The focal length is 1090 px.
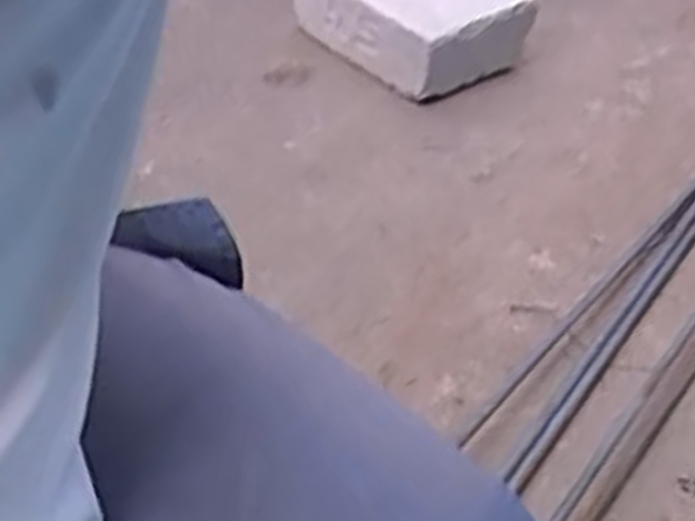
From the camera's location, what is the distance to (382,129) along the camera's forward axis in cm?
106.4

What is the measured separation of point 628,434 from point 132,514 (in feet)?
1.633

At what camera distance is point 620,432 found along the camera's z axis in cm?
75.8

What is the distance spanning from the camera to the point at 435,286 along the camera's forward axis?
0.888 m

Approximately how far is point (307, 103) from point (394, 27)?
0.376ft

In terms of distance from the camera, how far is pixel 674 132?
1104mm

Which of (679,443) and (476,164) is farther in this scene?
(476,164)

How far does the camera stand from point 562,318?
0.870 meters

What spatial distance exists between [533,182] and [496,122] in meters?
0.078

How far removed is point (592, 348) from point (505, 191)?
0.205 meters

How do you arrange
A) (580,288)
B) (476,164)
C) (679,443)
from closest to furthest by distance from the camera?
(679,443) < (580,288) < (476,164)

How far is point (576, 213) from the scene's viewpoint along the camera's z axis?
996 mm

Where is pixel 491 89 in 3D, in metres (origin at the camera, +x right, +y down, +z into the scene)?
(0.148, -0.175, 1.132)

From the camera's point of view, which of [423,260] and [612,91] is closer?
[423,260]

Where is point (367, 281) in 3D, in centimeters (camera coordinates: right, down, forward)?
(1.7, 1.7, 90.1)

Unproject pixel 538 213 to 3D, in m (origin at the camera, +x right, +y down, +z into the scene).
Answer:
(0.172, -0.042, 0.991)

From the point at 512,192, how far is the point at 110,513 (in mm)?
723

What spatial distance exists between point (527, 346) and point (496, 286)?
7.0 cm

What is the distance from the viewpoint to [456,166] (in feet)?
3.295

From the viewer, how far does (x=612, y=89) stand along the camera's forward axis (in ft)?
3.747

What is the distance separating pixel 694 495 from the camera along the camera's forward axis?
735 millimetres

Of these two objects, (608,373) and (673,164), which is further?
(673,164)

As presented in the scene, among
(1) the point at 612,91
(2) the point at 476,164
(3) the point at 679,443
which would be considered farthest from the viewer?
(1) the point at 612,91
